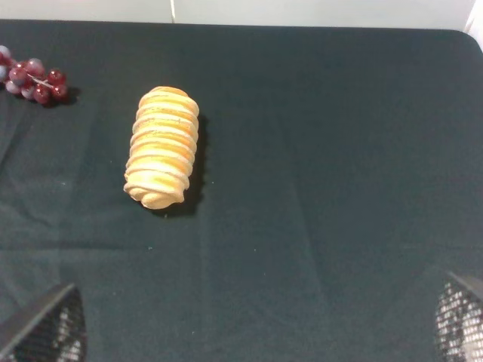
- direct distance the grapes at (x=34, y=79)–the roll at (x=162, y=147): 19 cm
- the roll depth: 43 cm
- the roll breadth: 7 cm
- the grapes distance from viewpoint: 50 cm
